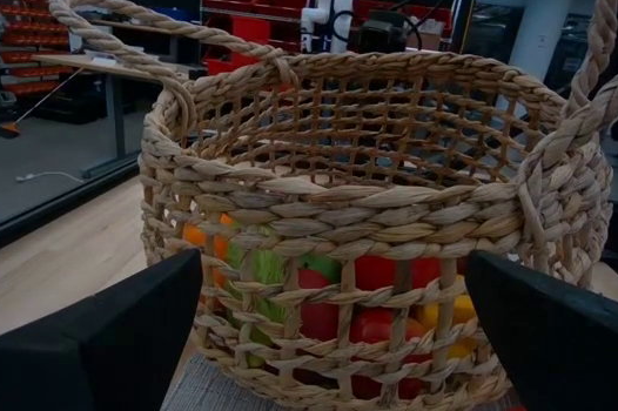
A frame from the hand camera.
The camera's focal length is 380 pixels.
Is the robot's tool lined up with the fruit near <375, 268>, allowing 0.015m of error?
no
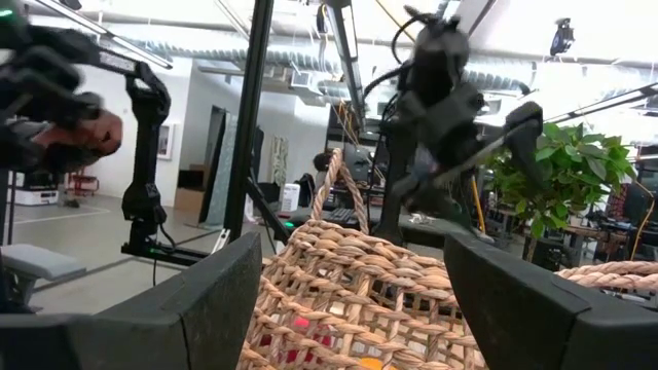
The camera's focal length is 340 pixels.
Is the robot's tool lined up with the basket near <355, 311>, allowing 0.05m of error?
no
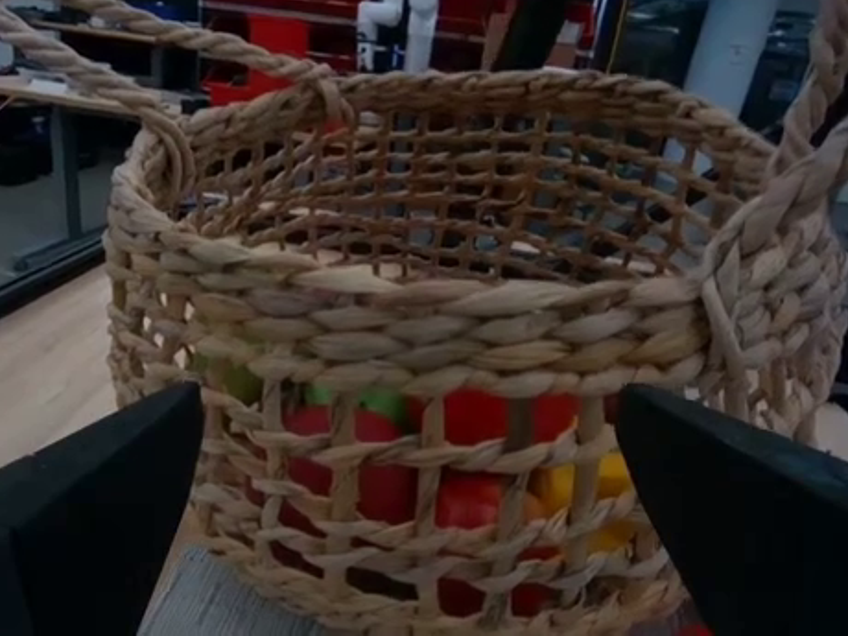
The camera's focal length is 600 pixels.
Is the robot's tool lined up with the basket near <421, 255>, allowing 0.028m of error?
no
